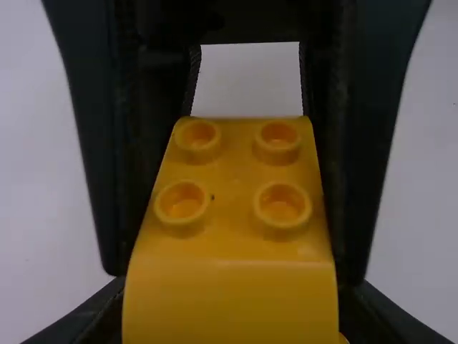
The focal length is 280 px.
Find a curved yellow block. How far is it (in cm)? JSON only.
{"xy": [232, 240], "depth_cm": 4.8}
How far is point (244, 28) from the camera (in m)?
0.10
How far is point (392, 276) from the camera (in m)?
0.10
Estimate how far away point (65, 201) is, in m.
0.13
